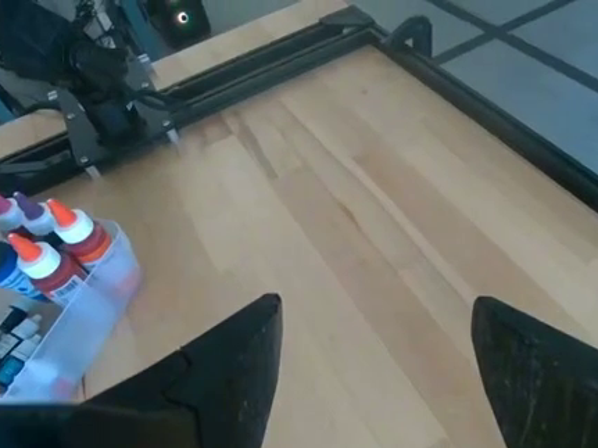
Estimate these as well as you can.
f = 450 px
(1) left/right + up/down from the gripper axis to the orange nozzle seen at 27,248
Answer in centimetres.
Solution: To line the gripper up with the orange nozzle seen at 27,248 in its own frame, it should move 25.2 centimetres left and 6.6 centimetres down.
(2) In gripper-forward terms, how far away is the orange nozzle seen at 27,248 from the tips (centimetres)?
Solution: 23.0 centimetres along the approach axis.
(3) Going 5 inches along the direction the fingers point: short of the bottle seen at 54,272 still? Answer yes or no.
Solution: Yes.
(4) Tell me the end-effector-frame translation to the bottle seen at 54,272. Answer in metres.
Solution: The fingertips will meet the bottle seen at 54,272 after a gripper-frame move of 0.239 metres left, 0.089 metres down and 0.236 metres forward.
